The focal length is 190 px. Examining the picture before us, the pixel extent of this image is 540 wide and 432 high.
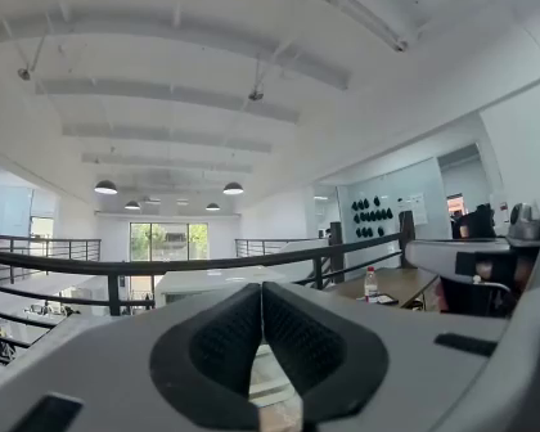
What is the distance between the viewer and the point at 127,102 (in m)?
2.728

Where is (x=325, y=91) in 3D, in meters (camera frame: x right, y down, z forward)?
(1.100, -2.306, 3.136)

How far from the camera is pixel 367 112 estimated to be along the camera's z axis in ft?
8.485

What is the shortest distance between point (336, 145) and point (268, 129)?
6.119 feet

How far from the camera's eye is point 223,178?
20.949 ft

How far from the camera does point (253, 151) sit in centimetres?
499.4

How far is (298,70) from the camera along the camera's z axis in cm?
236.7

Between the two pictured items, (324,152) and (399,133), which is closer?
(399,133)

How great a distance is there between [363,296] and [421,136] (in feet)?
7.237

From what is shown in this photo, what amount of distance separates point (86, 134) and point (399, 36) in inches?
241.00

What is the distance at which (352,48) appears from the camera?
2.055 m

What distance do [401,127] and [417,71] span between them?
32.27 inches

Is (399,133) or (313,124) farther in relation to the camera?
(313,124)

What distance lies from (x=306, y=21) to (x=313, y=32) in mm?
209

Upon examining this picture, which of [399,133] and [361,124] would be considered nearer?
[399,133]

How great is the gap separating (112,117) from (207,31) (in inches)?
116.93

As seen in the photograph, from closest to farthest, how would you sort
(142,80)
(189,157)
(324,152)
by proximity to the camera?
(142,80) → (324,152) → (189,157)

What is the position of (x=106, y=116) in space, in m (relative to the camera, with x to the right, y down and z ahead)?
(-3.483, -2.001, 2.939)

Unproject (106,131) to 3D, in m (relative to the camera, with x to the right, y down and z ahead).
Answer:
(-3.822, -1.839, 3.337)

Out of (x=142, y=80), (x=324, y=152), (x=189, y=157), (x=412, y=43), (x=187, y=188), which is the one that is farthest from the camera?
(x=187, y=188)

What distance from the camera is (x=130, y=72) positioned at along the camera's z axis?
2.109 meters

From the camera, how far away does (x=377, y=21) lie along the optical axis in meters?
1.384

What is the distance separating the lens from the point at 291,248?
3.265 meters
